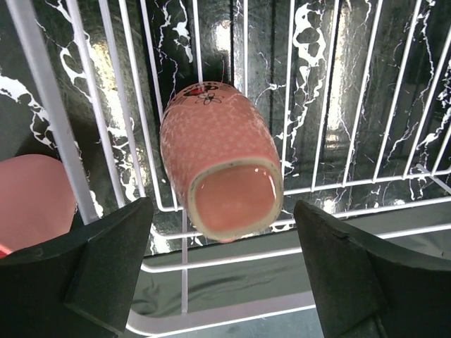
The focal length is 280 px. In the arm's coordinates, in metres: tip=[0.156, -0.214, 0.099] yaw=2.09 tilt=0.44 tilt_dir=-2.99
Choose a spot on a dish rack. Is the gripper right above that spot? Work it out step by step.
Dish rack: at (143, 325)
Going straight down, the gripper lands at: (223, 207)
Error right in the picture ≈ -0.047 m
Error up in the picture ≈ -0.061 m
Picture right, in the arm's axes = (cos(yaw), sin(yaw)) = (cos(2.09), sin(2.09)) = (-0.496, 0.868)
Picture up, in the arm's axes = (-sin(yaw), cos(yaw)) = (-0.868, -0.496)
Move = error right × picture right + error up × picture up = -0.047 × (-0.496, 0.868) + (-0.061) × (-0.868, -0.496) = (0.076, -0.011) m
Target = tip + move = (0.156, -0.214) + (0.076, -0.011) = (0.232, -0.225) m
Distance to move = √(0.076² + (-0.011)²) = 0.077 m
Lined up (within 0.02 m)? 0.077 ≥ 0.02, so no
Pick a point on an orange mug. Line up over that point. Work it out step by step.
Orange mug: at (221, 161)
Going straight down, the gripper lands at: (223, 207)
Error right in the picture ≈ -0.004 m
Error up in the picture ≈ 0.037 m
Picture right, in the arm's axes = (cos(yaw), sin(yaw)) = (cos(2.09), sin(2.09)) = (-0.496, 0.868)
Picture up, in the arm's axes = (-sin(yaw), cos(yaw)) = (-0.868, -0.496)
Move = error right × picture right + error up × picture up = -0.004 × (-0.496, 0.868) + 0.037 × (-0.868, -0.496) = (-0.030, -0.022) m
Target = tip + move = (0.156, -0.214) + (-0.030, -0.022) = (0.126, -0.236) m
Distance to move = √((-0.030)² + (-0.022)²) = 0.037 m
Already lined up (within 0.02 m)? 0.037 ≥ 0.02, so no
